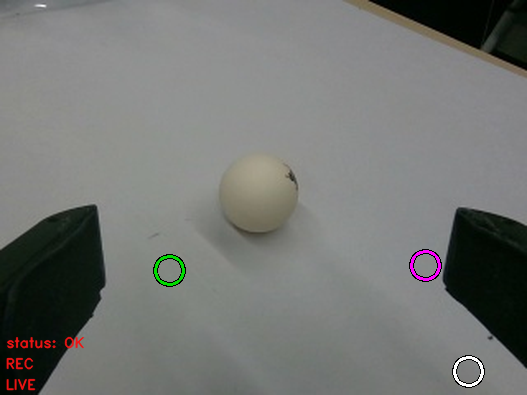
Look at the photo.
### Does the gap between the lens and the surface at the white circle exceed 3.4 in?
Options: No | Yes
Yes

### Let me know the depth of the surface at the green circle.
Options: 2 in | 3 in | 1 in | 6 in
6 in

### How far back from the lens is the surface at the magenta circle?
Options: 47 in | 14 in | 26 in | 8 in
8 in

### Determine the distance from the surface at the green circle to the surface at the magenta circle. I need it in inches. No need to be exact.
5 in

